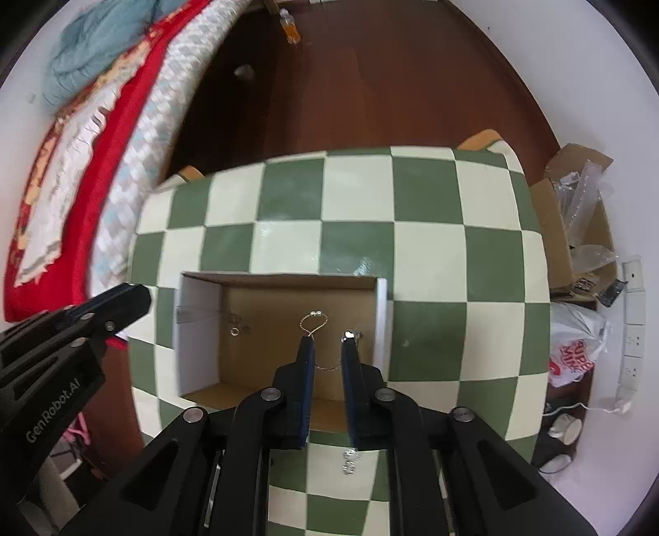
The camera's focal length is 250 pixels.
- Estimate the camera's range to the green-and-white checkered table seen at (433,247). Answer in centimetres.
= 23.5
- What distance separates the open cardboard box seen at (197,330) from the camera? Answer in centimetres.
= 22.5
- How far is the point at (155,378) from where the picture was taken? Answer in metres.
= 0.275
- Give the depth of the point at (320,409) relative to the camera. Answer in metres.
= 0.209
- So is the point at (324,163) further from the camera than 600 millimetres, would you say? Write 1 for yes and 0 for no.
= 0
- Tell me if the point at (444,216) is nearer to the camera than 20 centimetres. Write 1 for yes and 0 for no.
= 0
